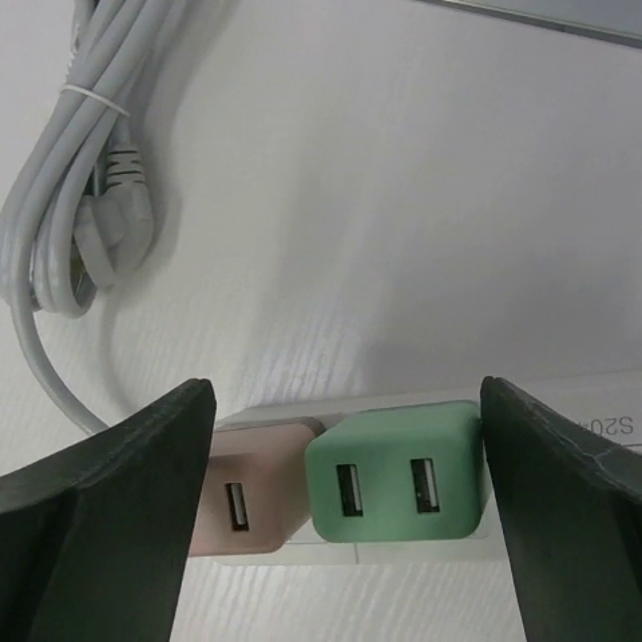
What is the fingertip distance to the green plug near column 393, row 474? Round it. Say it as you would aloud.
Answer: three centimetres
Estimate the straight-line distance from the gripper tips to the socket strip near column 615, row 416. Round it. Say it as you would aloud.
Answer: eight centimetres
